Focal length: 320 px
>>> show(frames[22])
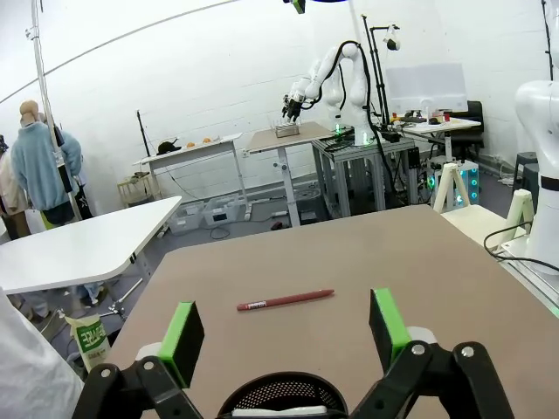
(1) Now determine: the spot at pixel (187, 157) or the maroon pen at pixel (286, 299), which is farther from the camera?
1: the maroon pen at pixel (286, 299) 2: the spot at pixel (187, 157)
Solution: 2
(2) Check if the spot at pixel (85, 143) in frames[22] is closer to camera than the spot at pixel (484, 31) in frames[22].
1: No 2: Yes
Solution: 1
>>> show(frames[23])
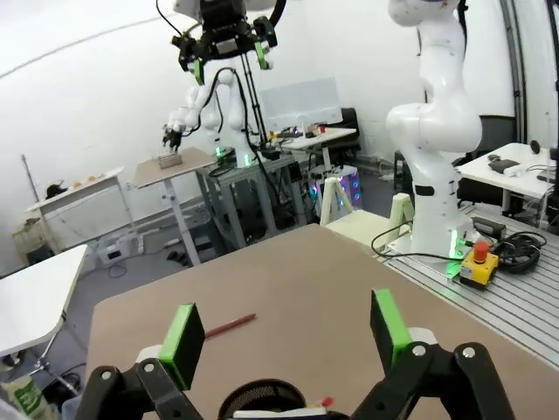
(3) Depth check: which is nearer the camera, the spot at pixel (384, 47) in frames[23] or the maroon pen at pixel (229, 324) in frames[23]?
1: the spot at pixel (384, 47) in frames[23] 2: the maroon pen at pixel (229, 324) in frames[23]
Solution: 2
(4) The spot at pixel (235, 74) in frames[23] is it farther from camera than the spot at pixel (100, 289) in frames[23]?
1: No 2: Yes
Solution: 1
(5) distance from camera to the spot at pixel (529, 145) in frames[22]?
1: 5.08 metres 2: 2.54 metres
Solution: 2
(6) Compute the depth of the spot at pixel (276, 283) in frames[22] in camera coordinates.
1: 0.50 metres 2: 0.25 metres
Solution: 1
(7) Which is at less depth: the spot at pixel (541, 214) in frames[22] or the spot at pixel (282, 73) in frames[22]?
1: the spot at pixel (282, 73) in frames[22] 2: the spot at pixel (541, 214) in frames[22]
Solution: 2
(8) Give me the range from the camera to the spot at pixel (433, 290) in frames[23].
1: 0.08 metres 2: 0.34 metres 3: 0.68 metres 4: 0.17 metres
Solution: 3
